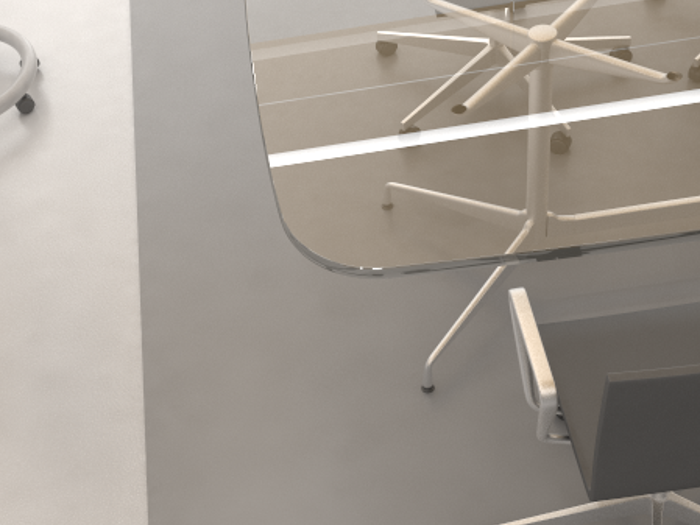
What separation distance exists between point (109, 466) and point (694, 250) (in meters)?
1.54

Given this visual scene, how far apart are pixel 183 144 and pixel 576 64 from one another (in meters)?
1.45

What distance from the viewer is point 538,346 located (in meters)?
2.44

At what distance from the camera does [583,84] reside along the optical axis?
2851 mm

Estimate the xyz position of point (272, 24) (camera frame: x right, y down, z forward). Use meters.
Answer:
(-0.17, -0.52, 3.11)

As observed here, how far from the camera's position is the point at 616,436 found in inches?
90.6

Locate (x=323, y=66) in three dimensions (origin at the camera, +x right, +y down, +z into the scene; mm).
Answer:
(-58, -413, 2975)

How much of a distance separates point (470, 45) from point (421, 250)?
632 millimetres

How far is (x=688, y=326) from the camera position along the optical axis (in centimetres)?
275

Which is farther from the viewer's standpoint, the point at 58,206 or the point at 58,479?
the point at 58,206

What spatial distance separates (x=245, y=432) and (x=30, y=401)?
0.56m

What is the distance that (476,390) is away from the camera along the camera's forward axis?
323cm

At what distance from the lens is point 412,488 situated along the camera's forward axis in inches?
119

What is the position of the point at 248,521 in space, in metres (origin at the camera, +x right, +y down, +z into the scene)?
(-0.22, 0.57, 3.00)

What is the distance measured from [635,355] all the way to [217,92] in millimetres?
1875

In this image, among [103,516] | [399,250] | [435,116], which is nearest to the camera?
[399,250]

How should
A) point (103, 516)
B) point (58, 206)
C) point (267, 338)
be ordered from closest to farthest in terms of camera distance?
point (103, 516), point (267, 338), point (58, 206)

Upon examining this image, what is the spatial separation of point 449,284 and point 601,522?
2.62 ft

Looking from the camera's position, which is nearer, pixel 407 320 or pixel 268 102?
pixel 268 102

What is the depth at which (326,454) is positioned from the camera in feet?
10.2

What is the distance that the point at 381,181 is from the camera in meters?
2.68

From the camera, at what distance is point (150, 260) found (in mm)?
3648

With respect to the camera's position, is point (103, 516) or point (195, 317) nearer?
point (103, 516)
